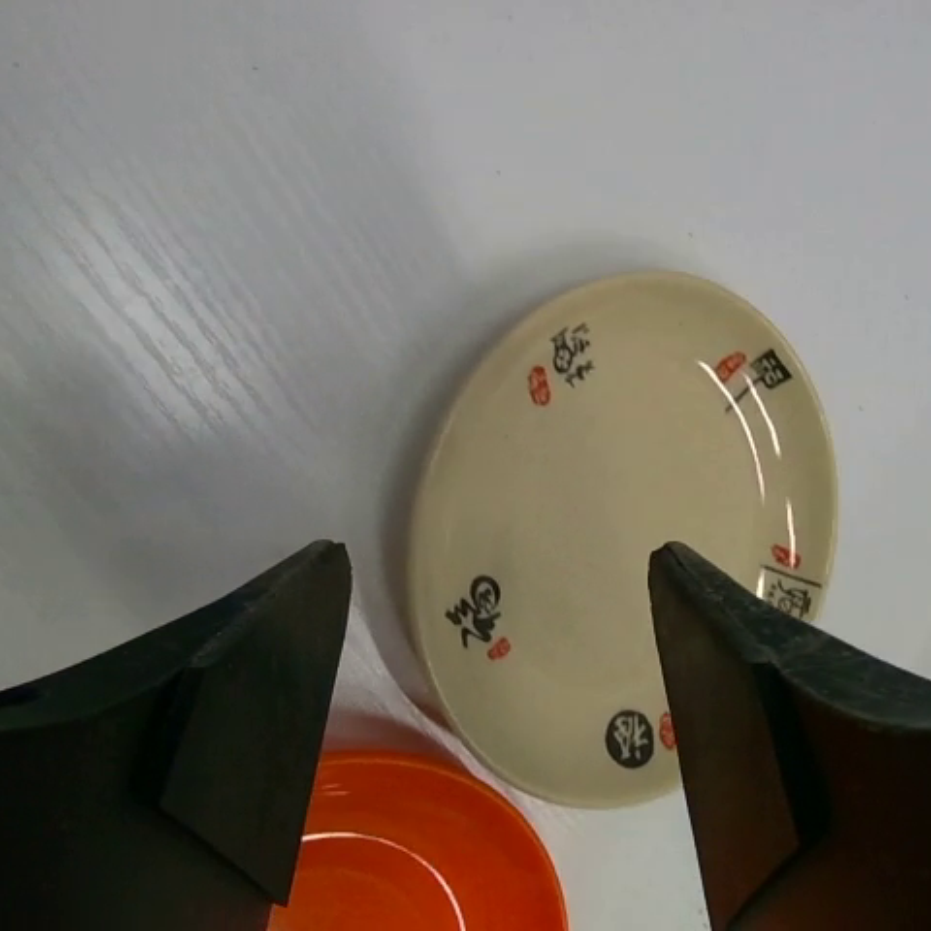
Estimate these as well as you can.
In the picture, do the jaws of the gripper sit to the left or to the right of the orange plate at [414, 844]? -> right
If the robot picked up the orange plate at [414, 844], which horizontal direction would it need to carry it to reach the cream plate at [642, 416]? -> right
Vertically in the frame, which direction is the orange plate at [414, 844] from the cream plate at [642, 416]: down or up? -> down
